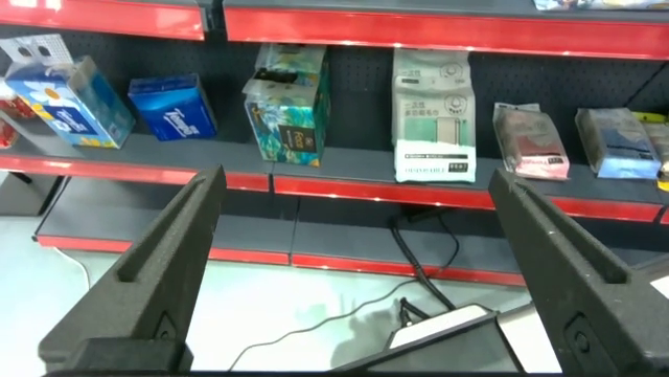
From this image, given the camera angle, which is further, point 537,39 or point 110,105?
point 110,105

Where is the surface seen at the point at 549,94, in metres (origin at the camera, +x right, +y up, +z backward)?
(0.566, 0.260, -0.897)

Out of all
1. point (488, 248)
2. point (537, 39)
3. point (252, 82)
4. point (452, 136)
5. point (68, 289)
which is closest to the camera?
point (537, 39)

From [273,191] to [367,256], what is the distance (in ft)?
1.418

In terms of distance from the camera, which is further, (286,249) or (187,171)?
(286,249)

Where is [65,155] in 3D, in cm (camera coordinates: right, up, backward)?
(-71.3, 10.3, -91.4)

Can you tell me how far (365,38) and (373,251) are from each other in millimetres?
785

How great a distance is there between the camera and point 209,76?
0.939m

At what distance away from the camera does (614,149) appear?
78.9 centimetres

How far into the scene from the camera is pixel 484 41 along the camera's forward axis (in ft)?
1.457

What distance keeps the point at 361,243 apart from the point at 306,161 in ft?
1.416

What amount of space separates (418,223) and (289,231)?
440 mm

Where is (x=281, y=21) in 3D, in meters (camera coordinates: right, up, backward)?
(-0.069, 0.233, -0.463)

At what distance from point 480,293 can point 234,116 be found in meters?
0.973

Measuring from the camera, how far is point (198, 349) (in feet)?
3.846

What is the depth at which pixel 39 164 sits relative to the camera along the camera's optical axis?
3.041 feet

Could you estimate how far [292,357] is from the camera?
1.138m

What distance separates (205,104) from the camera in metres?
0.810

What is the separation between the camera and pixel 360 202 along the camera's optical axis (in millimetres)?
1214

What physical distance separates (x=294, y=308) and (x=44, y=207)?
52.67 inches

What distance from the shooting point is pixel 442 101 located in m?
0.783

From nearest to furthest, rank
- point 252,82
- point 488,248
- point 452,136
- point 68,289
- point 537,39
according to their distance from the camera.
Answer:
point 537,39 → point 252,82 → point 452,136 → point 488,248 → point 68,289

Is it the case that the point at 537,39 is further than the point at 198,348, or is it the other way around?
the point at 198,348
